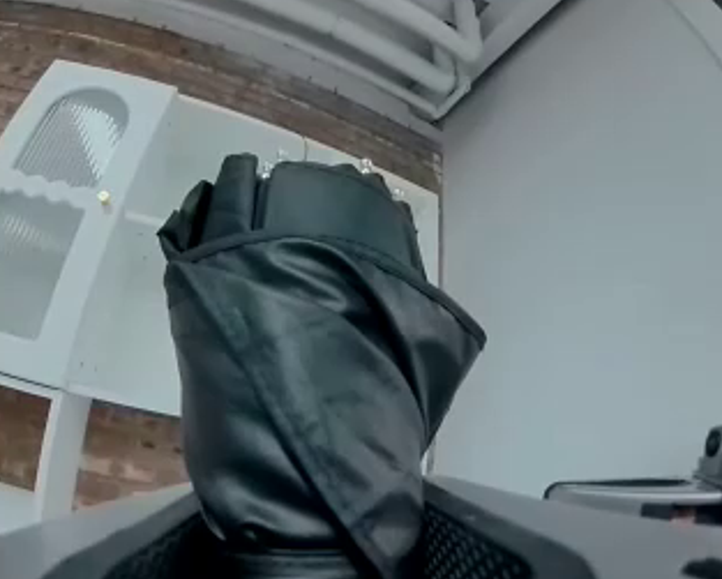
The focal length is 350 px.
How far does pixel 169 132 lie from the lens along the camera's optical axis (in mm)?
709

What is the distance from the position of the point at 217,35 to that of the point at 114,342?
121.7 centimetres

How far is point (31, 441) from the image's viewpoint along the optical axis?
0.549 m

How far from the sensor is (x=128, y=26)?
0.973m

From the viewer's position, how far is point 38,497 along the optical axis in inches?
13.48

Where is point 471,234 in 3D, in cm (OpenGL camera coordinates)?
(41.1, 20.4, -128.1)

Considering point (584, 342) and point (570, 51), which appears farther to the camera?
point (570, 51)

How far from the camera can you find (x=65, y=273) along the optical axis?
448 millimetres

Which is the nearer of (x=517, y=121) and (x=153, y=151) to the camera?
(x=153, y=151)

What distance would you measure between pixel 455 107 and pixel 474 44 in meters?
0.468

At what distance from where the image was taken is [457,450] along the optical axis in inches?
40.61

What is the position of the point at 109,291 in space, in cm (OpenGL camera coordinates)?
(-48.2, -0.1, -56.6)

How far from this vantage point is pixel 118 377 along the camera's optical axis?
644 mm

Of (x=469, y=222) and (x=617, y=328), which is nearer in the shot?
(x=617, y=328)

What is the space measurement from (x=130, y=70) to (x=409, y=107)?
3.803 ft

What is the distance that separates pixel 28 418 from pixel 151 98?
2.604 feet

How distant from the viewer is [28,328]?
400 millimetres

